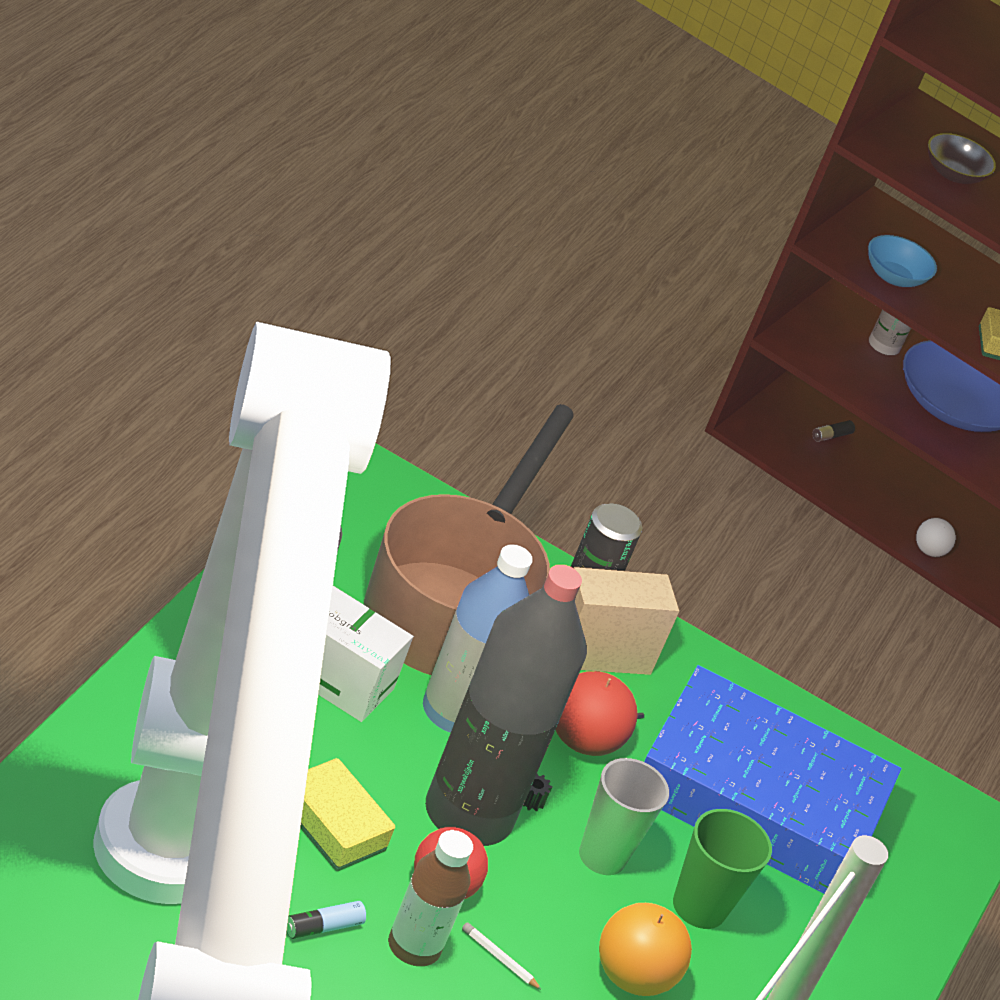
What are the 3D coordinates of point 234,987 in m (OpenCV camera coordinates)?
(-0.169, 0.310, 1.768)

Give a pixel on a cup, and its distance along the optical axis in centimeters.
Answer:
(719, 866), 252.8 centimeters

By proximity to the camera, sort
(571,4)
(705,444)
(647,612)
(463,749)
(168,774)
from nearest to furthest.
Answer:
(168,774)
(463,749)
(647,612)
(705,444)
(571,4)

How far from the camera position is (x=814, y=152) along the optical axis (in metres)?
4.88

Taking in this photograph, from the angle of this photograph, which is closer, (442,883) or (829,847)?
(442,883)

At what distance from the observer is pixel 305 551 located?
1.96 metres

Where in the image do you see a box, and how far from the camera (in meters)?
[770,775], 2.693 meters

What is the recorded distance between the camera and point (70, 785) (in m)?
2.51

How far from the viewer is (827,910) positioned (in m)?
2.17

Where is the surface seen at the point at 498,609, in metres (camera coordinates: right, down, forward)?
(-0.001, 0.102, 2.599)

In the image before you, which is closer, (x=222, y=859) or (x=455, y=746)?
(x=222, y=859)

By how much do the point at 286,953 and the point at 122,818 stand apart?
18.7 cm

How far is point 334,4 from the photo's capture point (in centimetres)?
479.9

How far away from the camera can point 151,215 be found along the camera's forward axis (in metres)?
4.21

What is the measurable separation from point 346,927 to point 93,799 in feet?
0.84

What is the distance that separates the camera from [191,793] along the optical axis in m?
2.38

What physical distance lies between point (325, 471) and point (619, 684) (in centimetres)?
76.4

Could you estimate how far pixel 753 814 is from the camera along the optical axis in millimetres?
2654

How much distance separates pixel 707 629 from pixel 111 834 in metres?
1.56
